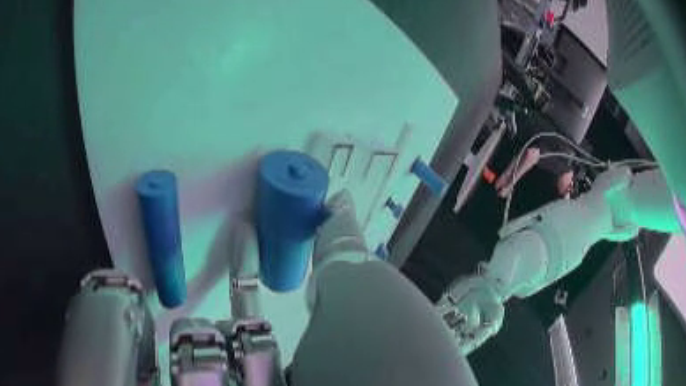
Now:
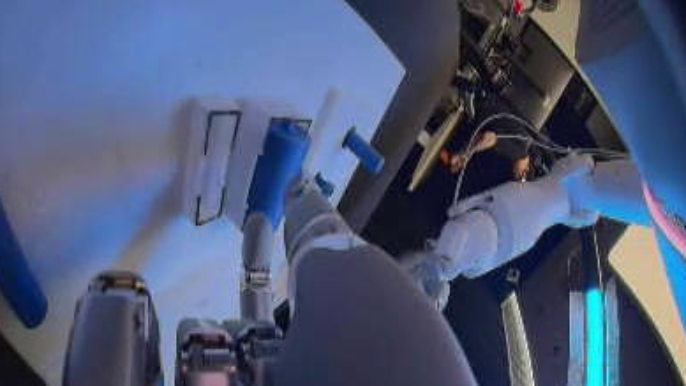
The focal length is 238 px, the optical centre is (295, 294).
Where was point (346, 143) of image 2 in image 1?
[414, 169]
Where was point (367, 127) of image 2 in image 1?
[428, 153]
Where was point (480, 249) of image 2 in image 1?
[530, 269]
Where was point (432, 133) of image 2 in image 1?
[477, 152]
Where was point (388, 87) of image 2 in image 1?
[446, 116]
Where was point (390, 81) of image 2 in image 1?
[447, 111]
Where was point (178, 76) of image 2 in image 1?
[311, 111]
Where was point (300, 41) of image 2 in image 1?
[390, 85]
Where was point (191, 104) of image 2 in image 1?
[315, 134]
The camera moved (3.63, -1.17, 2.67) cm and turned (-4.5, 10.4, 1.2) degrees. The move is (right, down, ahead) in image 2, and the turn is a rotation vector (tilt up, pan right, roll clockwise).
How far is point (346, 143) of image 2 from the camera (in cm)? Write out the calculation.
In image 1: (414, 169)
Lens distortion: too large to triangulate
Estimated depth ≈ 21.8 cm
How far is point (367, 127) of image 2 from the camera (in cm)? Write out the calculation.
In image 1: (428, 153)
Lens distortion: too large to triangulate
Estimated depth ≈ 25.7 cm
